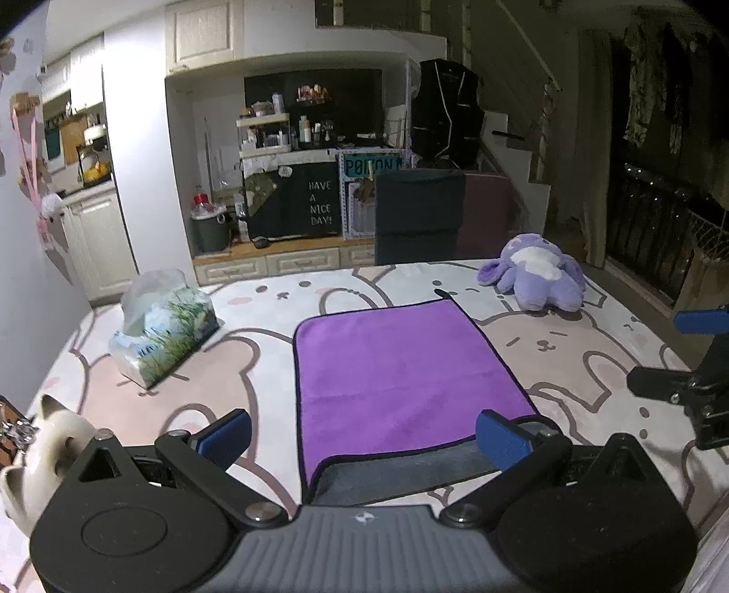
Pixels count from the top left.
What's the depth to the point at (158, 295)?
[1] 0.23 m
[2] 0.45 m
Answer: [2]
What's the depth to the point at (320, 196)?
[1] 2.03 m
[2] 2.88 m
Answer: [1]
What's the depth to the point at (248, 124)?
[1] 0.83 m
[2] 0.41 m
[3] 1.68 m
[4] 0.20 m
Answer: [3]
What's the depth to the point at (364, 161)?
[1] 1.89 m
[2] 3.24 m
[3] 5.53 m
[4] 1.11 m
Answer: [1]
